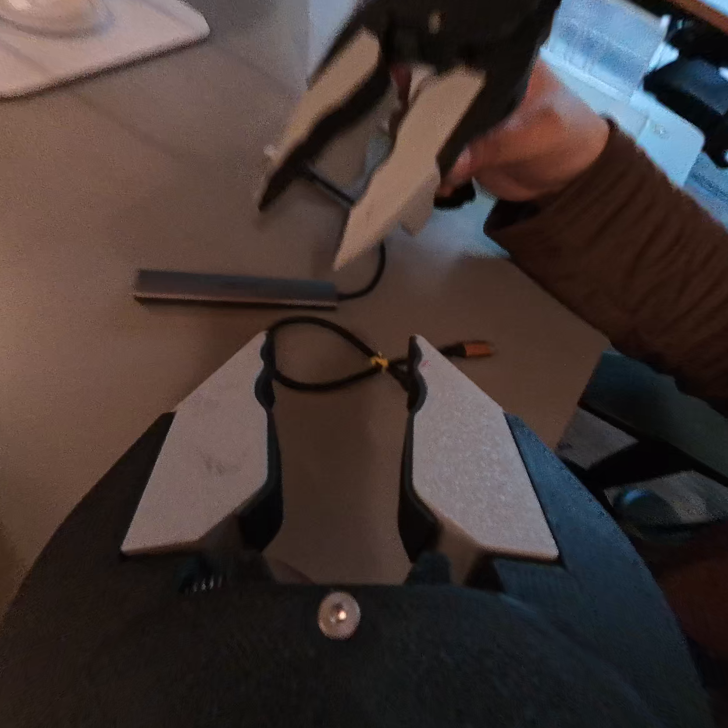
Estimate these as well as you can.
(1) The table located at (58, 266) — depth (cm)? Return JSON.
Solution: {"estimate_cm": 19.9}
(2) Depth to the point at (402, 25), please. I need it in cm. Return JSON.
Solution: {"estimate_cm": 17.5}
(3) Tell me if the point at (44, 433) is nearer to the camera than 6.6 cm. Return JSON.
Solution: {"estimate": false}
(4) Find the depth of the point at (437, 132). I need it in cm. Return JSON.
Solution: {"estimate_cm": 16.1}
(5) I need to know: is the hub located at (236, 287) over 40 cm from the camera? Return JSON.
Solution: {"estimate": false}
